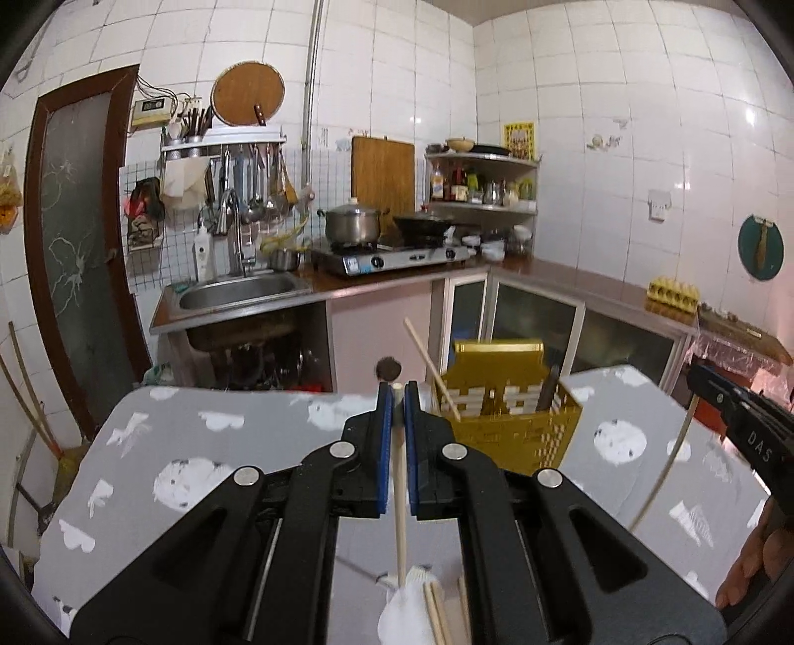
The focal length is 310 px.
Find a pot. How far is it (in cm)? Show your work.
Pixel: (354, 225)
Edge pixels: (325, 233), (388, 211)
Size in the image = sqrt((388 - 325)^2 + (233 - 211)^2) = 67 px
Physical size: about 29.4 cm
Depth = focal length * physical size / size in the image = 310 * 29.4 / 67 = 136.0 cm
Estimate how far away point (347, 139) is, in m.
1.478
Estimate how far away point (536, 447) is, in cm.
27.4
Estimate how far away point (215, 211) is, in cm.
116.2
